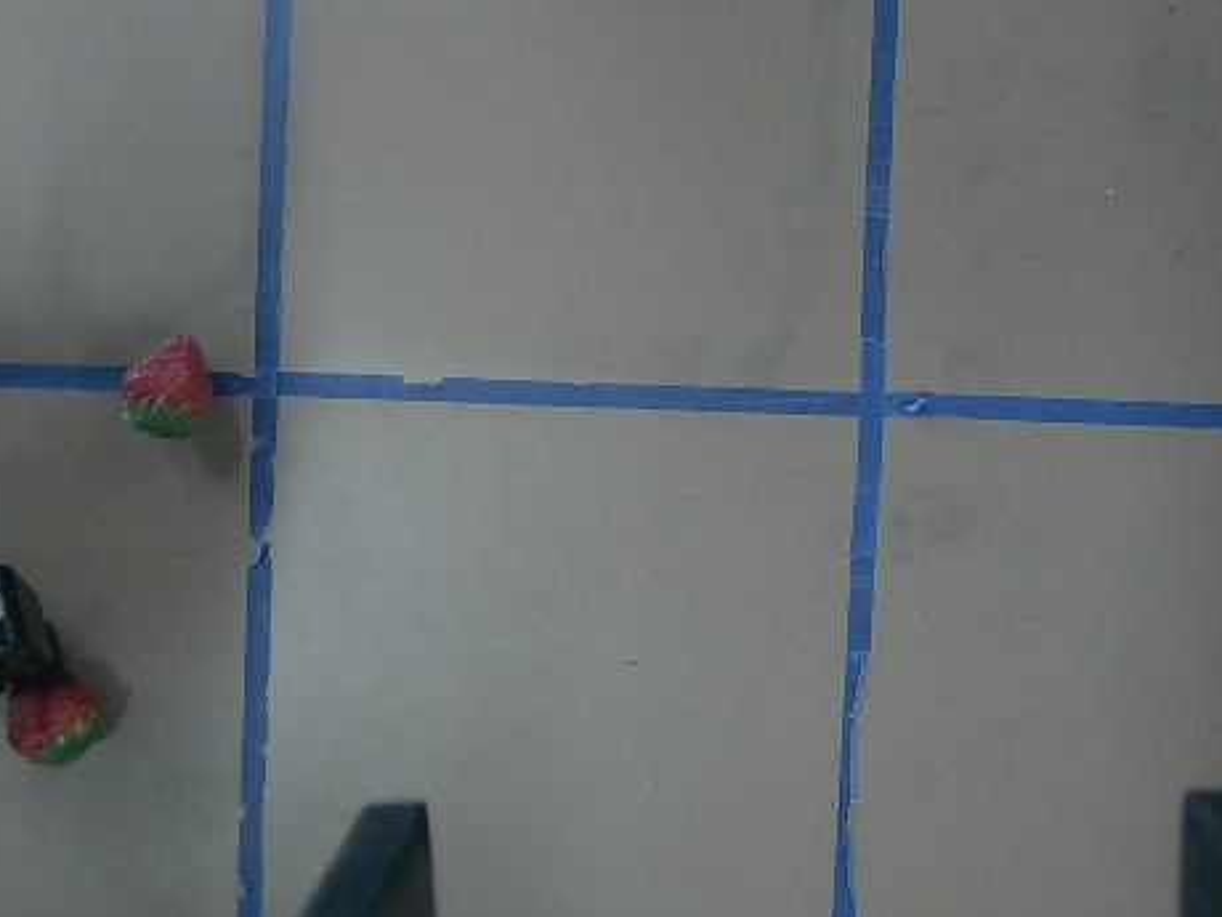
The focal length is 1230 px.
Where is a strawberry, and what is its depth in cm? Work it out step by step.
Position in the image: (166, 397)
Endpoints: (127, 423), (205, 368)
Size in pixels = √((205 - 127)² + (423 - 368)²) = 95 px
Actual size ≈ 3.6 cm
Depth = focal length × actual size / size in pixels = 1230 × 3.6 / 95 = 46.6 cm
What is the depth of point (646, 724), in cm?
50.2
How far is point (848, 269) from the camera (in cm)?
49.9
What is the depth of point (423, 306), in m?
0.495
